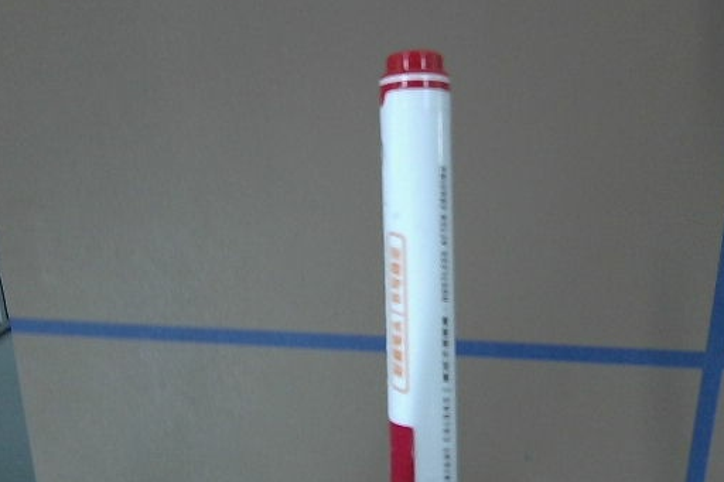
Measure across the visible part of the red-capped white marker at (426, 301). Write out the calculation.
Physical size ≈ 1.3 cm
Opposite edges: (386, 302), (452, 301)
Size in the image = √((452 − 386)² + (302 − 301)²) = 66 px
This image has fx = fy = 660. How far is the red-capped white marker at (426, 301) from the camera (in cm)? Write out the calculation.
Depth = focal length × physical size / size in the image = 660 × 1.3 / 66 = 13.0 cm
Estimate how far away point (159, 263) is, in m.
0.37
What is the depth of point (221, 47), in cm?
33.1
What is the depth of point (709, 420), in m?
0.35
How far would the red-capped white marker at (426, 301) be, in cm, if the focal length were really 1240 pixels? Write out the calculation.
Depth = focal length × physical size / size in the image = 1240 × 1.3 / 66 = 24.4 cm
